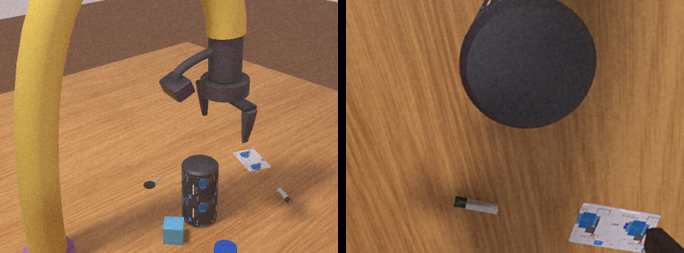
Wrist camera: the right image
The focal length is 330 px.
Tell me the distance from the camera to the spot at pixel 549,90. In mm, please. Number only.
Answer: 160
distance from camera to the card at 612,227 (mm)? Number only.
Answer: 362
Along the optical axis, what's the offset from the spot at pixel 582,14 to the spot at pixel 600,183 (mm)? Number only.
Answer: 75
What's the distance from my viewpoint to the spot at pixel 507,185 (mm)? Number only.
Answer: 335
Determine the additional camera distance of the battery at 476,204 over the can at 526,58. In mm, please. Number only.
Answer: 180
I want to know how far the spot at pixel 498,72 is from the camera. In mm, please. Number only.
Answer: 155
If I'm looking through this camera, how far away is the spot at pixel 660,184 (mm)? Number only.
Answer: 339
